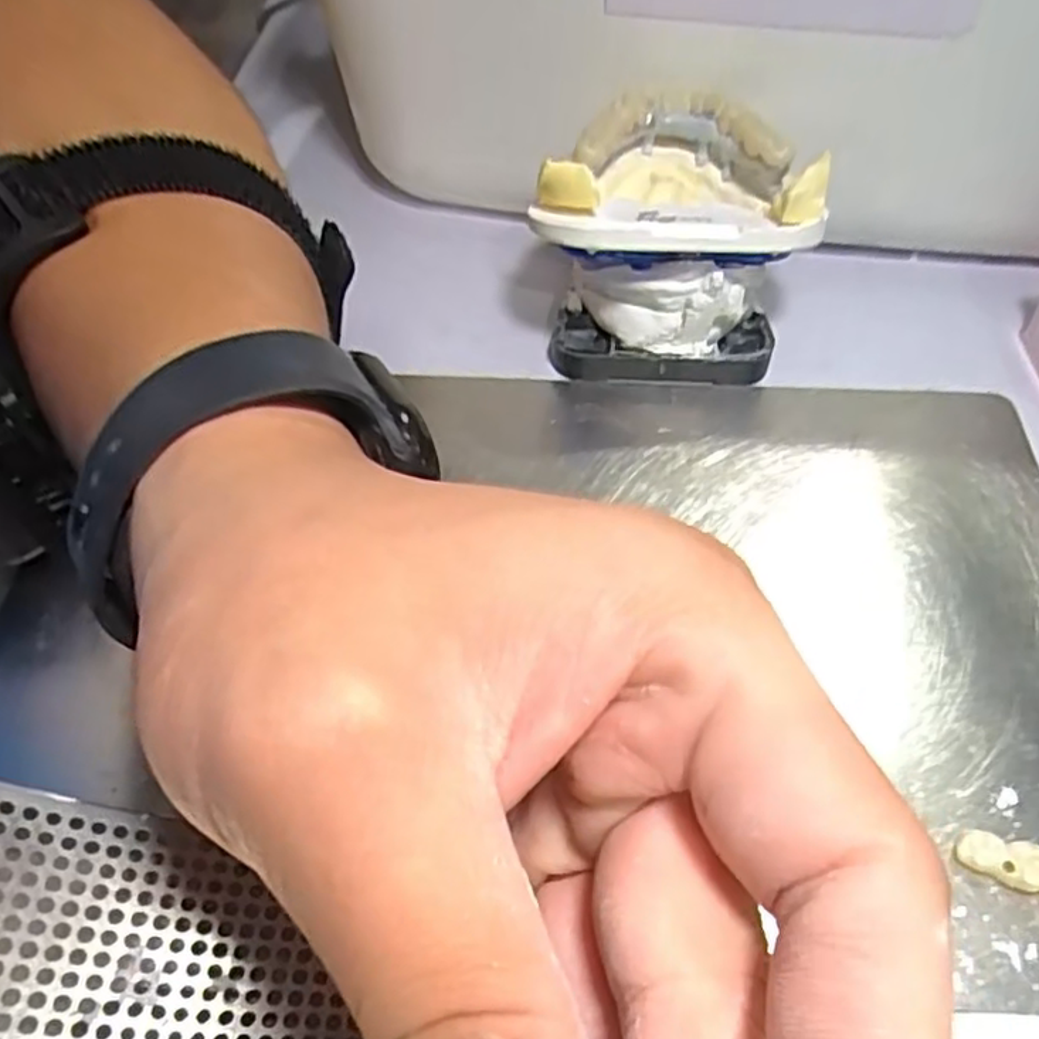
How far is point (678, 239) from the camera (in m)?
0.216
